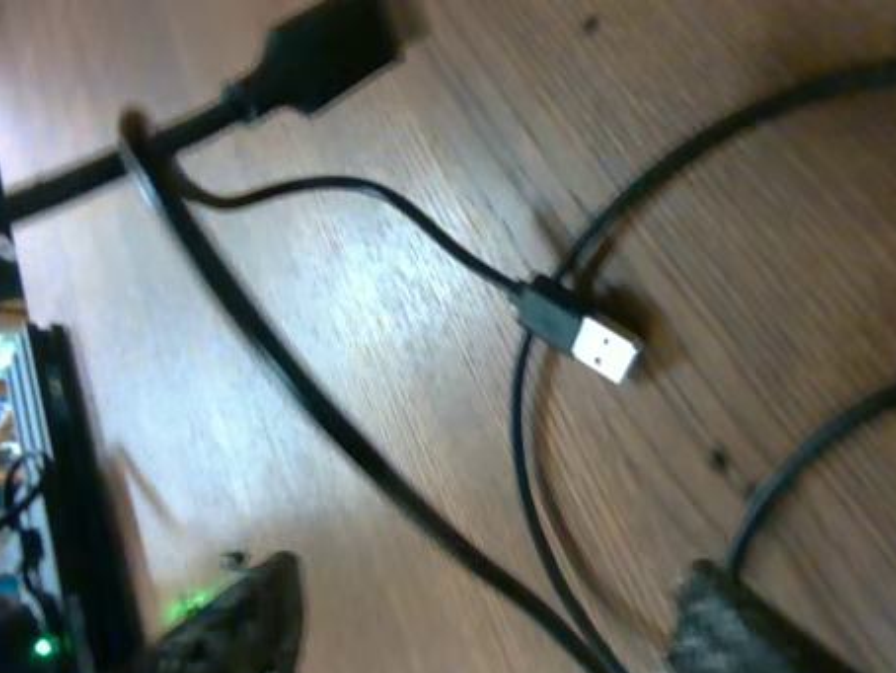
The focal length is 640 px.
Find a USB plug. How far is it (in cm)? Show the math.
Location: (557, 316)
Edges: (519, 291), (632, 366)
Apparent span = √((632 − 519)² + (366 − 291)²) = 136 px
Real span ≈ 3.3 cm
Depth = focal length × real span / apparent span = 640 × 3.3 / 136 = 15.5 cm
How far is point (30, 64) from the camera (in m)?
0.466
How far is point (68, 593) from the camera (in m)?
0.330
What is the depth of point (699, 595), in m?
0.085
